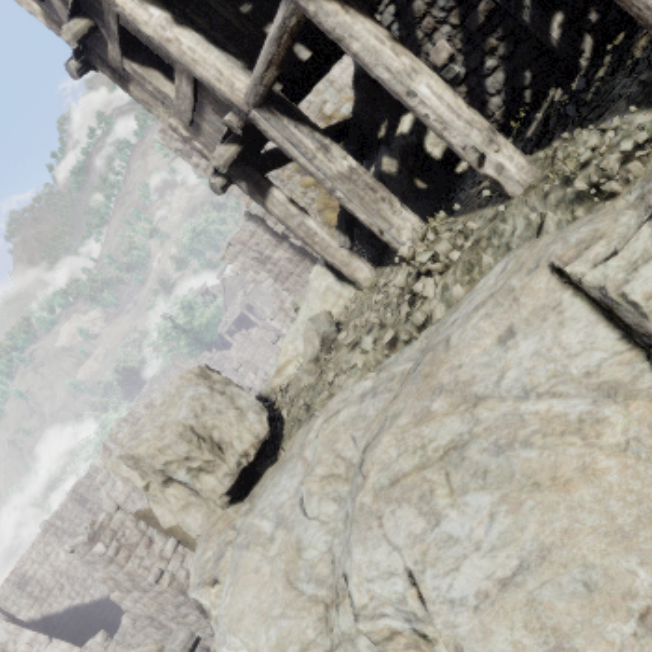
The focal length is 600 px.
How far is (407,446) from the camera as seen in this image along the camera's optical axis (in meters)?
5.27

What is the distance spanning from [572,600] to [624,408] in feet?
3.87

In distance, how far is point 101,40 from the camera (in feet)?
28.6

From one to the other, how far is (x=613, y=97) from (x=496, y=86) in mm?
2855

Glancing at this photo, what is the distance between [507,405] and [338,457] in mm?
2627

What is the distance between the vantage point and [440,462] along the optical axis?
495 cm

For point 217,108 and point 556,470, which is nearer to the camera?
point 556,470

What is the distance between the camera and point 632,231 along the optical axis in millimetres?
3843

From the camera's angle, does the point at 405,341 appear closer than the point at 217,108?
Yes

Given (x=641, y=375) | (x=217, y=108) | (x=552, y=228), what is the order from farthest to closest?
(x=217, y=108) > (x=552, y=228) > (x=641, y=375)

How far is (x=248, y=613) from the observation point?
733 cm

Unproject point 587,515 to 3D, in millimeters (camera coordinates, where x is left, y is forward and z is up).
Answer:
(-1644, 3819, -1149)

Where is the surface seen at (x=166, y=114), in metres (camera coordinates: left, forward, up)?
(2.53, 9.34, 3.41)

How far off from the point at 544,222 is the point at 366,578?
135 inches

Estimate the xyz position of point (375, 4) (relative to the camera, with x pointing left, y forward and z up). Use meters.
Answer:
(-0.68, 7.66, 4.47)

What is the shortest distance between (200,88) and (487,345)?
19.0ft

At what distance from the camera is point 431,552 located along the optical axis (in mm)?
4755

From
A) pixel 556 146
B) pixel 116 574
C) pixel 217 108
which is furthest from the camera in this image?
pixel 116 574

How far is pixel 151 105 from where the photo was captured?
30.6ft

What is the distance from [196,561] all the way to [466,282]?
5.95 metres

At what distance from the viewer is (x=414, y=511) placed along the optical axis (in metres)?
5.03

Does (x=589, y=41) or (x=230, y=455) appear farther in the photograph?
(x=230, y=455)

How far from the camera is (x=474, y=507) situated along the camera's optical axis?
4.49 m
